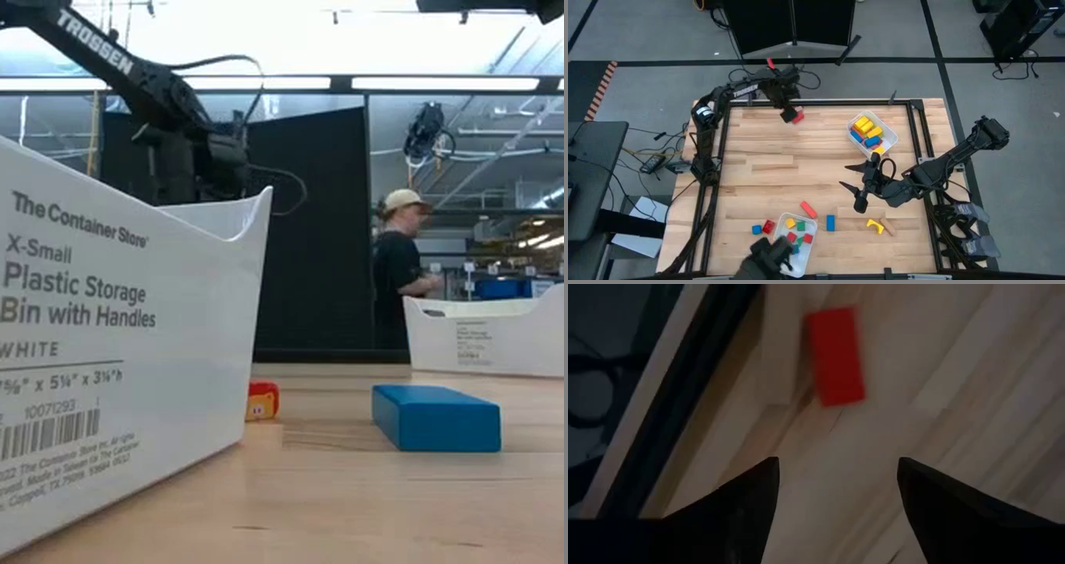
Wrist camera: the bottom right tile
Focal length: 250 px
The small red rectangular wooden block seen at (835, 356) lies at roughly 159 millimetres from the camera.
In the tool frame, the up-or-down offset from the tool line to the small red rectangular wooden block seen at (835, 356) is 43 millimetres up.
